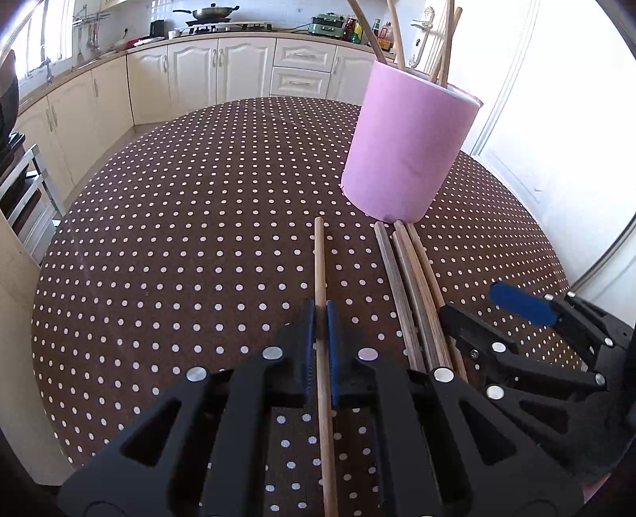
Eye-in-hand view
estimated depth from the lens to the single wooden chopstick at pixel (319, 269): 13.5 cm.
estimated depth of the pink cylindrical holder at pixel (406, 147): 13.6 cm.
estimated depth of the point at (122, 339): 8.9 cm.
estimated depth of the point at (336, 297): 13.3 cm.
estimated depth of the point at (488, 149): 42.7 cm.
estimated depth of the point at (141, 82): 116.4 cm.
